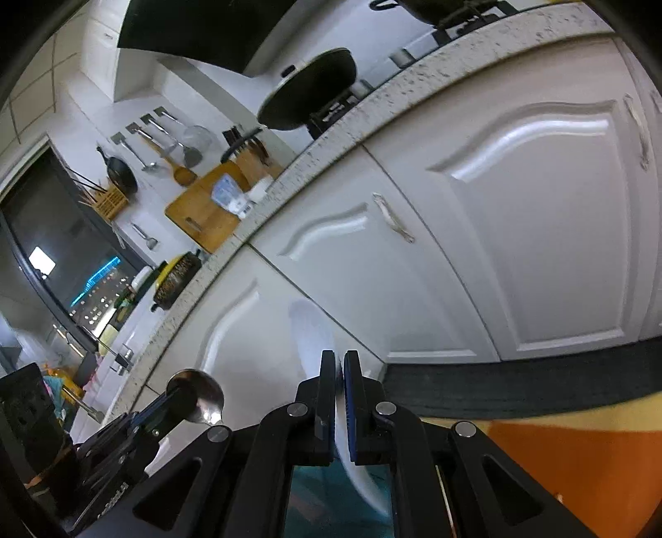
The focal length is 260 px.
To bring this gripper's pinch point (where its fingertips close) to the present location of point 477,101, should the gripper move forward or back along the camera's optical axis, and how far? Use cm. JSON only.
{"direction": "forward", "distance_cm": 7.4}

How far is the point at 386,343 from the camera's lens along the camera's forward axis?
0.815 metres

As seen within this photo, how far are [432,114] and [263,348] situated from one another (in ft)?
2.109

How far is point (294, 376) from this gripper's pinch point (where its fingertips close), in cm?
62.3

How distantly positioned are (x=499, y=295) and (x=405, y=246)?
21.9 centimetres

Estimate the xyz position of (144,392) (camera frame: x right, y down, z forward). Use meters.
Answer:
(-0.438, 0.231, 0.438)

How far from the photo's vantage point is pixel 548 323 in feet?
1.358

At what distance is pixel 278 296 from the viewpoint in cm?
71.8

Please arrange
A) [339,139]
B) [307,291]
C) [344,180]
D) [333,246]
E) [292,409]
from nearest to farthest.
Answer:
[292,409] → [339,139] → [344,180] → [333,246] → [307,291]

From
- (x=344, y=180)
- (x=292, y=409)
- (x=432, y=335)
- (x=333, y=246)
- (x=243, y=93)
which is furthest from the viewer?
(x=243, y=93)

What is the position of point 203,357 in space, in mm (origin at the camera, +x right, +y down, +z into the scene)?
(-318, 157, 555)

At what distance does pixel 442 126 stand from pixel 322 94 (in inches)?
14.98

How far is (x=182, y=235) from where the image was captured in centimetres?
102.1

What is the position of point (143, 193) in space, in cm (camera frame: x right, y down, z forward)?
(-82.0, -43.4, 81.0)

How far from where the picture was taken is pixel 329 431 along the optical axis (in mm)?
74

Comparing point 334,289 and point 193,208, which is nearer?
point 334,289

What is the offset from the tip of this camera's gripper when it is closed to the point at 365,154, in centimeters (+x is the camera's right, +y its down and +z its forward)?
(4.8, -24.6, 21.1)

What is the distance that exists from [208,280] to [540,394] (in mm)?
917

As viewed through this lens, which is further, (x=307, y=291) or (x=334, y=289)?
(x=307, y=291)

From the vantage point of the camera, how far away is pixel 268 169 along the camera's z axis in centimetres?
86.9

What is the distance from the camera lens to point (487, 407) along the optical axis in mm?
573

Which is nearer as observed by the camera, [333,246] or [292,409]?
[292,409]

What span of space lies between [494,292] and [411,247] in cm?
19.6

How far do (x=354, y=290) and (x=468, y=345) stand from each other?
1.159 ft

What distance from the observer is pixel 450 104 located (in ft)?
0.738

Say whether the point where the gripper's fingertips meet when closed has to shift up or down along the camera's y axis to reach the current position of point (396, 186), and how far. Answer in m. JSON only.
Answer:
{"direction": "up", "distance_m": 0.206}

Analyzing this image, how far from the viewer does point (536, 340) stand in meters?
0.473
